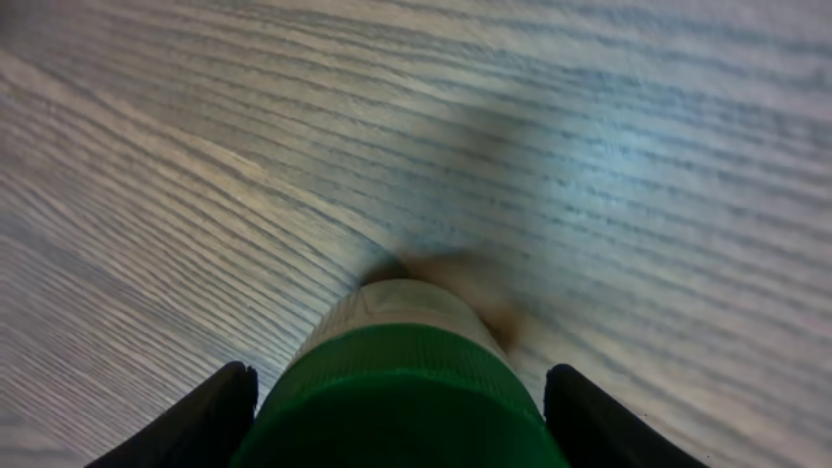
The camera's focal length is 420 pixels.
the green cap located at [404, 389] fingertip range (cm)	2
